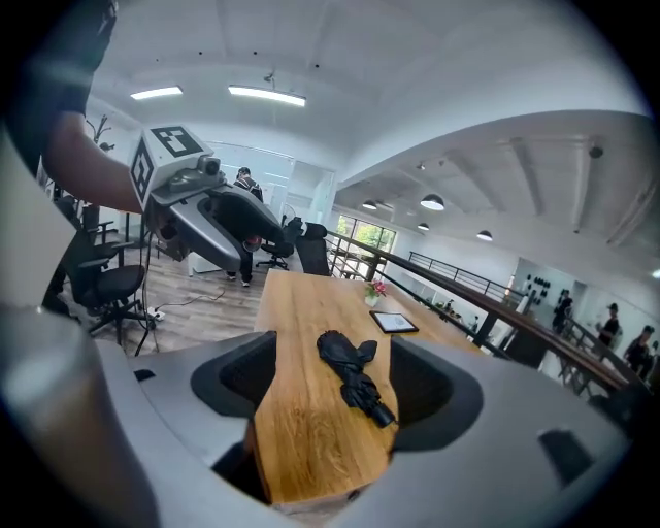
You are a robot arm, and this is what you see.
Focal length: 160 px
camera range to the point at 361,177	2637 millimeters
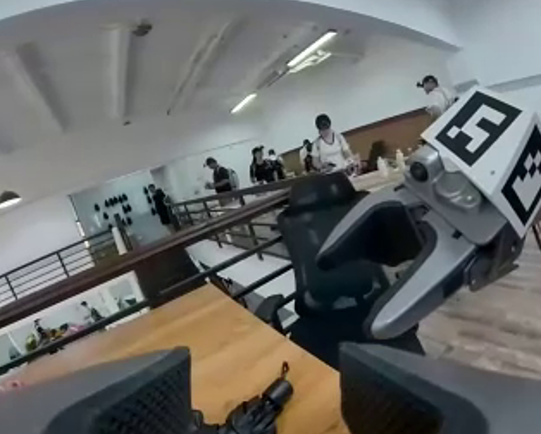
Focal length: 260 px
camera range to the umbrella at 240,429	320 millimeters
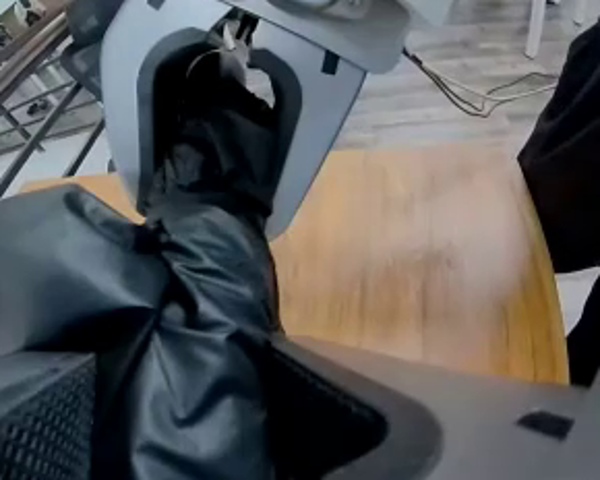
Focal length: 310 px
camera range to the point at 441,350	298 millimeters
